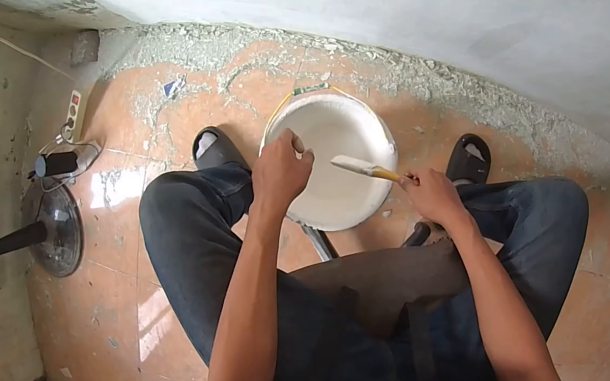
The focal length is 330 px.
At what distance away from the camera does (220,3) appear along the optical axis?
71.1cm

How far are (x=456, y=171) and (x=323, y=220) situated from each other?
38.6 centimetres

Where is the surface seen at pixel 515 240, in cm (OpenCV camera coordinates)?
(30.0, 6.4, 40.1)

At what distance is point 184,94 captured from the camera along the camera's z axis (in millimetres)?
915

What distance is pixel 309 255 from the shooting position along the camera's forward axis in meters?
0.938

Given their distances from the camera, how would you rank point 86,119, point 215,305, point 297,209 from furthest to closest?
point 86,119, point 297,209, point 215,305

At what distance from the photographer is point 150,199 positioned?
0.401 m

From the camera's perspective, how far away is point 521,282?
1.201 ft

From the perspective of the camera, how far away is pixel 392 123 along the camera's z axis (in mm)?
878

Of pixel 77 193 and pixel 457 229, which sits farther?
pixel 77 193

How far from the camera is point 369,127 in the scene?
715 mm

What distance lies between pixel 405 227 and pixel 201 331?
681 millimetres

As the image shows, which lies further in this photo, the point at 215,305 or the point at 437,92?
the point at 437,92

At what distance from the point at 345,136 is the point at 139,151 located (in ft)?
2.096

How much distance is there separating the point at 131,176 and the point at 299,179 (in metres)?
0.756

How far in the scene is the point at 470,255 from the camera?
39.4 cm

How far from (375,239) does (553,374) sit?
26.71 inches

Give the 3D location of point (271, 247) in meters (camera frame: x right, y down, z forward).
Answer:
(-0.040, 0.068, 0.390)

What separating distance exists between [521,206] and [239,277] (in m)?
0.424

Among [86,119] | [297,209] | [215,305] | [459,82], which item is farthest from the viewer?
[86,119]

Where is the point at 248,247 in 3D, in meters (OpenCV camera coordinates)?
(-0.067, 0.066, 0.385)

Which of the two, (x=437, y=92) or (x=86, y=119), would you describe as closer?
(x=437, y=92)

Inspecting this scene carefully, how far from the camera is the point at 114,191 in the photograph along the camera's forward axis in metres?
0.975
